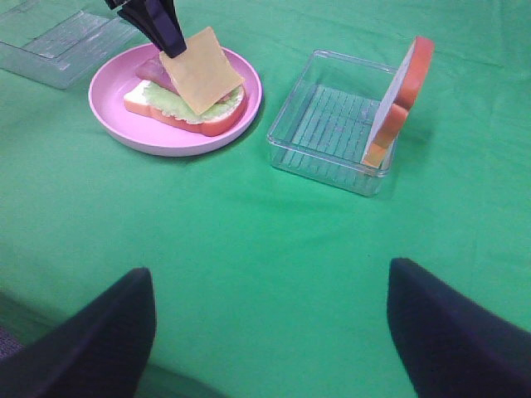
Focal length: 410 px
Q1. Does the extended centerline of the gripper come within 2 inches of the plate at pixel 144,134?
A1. nope

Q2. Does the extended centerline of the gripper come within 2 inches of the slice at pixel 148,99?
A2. nope

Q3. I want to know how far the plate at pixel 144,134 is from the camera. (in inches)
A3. 19.2

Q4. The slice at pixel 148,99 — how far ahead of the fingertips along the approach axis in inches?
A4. 15.8

